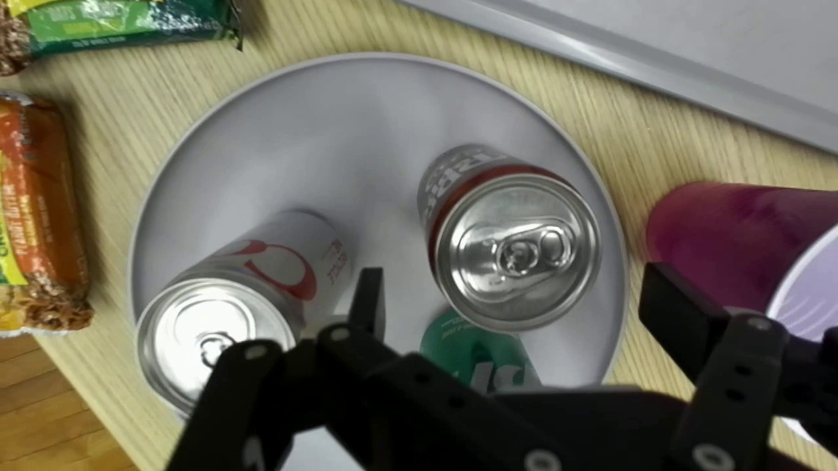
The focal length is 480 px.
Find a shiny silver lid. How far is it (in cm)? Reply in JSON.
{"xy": [519, 234], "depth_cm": 16.3}
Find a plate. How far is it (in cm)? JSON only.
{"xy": [321, 141], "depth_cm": 24.5}
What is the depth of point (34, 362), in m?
1.124
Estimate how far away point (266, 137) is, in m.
0.243
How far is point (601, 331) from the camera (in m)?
0.273
